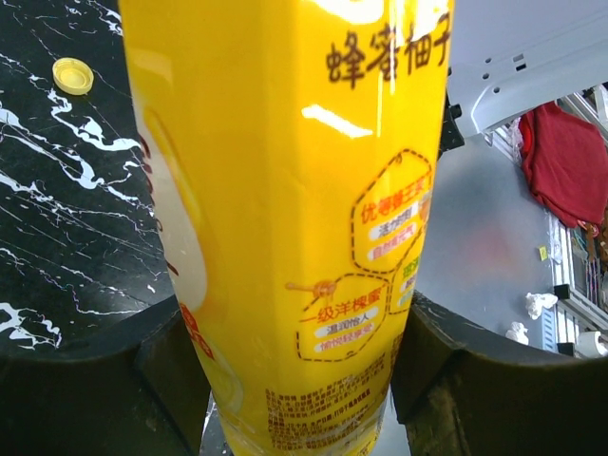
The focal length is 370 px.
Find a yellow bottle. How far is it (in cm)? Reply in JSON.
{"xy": [288, 116], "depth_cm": 5.5}
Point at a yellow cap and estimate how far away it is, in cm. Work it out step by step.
Position in the image: (72, 75)
Endpoints: (73, 58), (73, 94)
Span in the image = 94 − 58 = 36 px
Physical span ≈ 3.3 cm
Distance from the camera = focal length × physical span ÷ span in the image = 370 × 3.3 ÷ 36 = 33.9 cm
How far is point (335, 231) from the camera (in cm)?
6.5
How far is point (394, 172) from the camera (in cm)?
6.5
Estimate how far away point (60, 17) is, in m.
0.344
